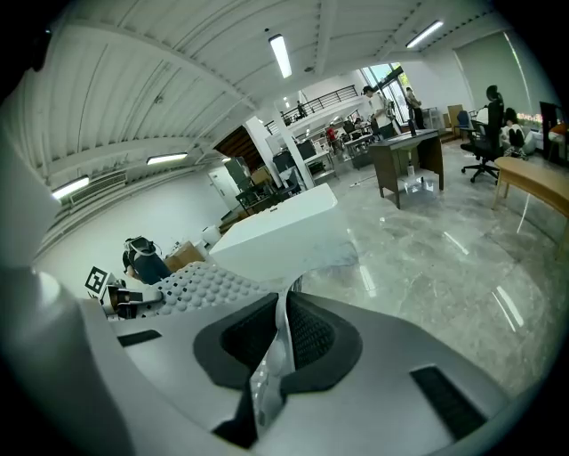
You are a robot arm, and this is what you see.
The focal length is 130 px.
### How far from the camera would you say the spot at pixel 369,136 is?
about 263.0 cm

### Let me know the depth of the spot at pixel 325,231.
about 101.3 cm

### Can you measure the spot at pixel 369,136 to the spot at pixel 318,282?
about 358.6 cm

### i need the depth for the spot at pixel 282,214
about 131.2 cm

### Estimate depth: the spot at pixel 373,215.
about 145.2 cm

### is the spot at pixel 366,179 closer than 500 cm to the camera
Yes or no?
yes

